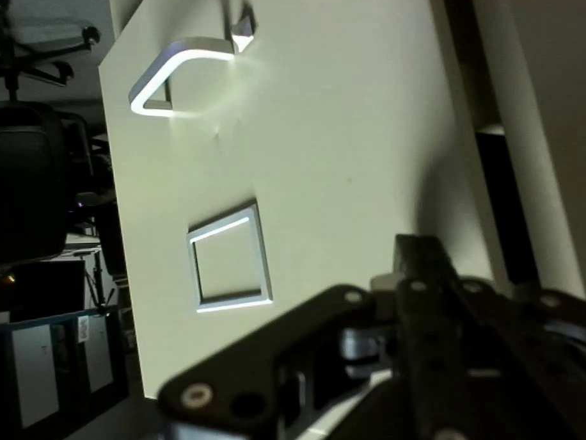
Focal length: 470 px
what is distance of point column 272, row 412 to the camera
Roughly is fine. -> about 9 centimeters
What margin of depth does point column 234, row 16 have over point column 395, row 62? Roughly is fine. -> about 9 centimeters
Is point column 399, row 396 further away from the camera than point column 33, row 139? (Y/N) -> N
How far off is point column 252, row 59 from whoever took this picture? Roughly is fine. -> about 27 centimeters
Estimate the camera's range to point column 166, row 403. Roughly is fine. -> about 8 centimeters
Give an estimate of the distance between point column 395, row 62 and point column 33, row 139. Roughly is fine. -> about 179 centimeters
